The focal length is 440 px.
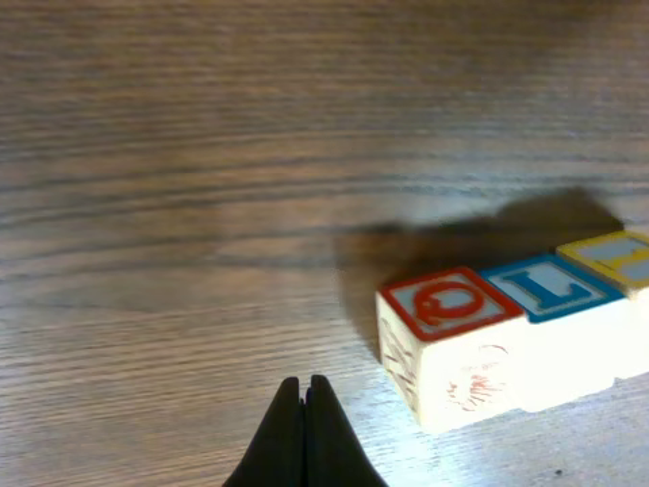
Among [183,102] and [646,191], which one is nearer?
[183,102]

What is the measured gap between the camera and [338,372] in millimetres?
140

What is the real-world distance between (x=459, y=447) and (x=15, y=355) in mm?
152

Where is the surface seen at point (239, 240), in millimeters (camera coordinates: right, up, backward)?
(-22, 1, -115)

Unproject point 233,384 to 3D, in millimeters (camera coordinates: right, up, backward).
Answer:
(-28, -43, -131)

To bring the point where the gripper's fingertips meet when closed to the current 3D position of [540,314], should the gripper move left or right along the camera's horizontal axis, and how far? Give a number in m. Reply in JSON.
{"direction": "right", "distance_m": 0.061}

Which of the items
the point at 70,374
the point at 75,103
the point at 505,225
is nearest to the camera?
the point at 75,103

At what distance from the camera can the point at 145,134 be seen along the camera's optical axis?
0.327ft

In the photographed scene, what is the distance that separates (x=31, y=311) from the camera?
0.107 metres

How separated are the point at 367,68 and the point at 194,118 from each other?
44 millimetres

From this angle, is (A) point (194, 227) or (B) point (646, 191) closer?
(A) point (194, 227)

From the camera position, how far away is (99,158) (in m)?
0.099

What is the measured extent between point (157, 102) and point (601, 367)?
13.7 cm

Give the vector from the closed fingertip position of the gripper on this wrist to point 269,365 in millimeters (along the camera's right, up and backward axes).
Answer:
(-12, -3, -37)

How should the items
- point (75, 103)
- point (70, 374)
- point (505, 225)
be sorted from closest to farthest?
point (75, 103)
point (70, 374)
point (505, 225)

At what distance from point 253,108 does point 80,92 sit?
1.49 inches

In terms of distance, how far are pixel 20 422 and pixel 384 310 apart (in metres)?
0.106

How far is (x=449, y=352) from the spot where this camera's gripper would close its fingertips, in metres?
0.038

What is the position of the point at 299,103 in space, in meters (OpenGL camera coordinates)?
(-0.006, 0.034, -0.107)

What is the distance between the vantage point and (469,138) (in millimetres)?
123

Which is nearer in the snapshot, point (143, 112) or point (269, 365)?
point (143, 112)

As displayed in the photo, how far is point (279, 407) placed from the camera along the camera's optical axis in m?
0.078

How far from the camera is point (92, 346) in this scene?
0.115 m

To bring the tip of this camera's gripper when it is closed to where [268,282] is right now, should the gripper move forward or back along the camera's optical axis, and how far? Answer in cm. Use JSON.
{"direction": "forward", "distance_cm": 2.7}

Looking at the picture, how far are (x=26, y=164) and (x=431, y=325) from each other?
0.338ft

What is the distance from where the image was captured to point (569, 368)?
0.122 metres

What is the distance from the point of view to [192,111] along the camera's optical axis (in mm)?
101
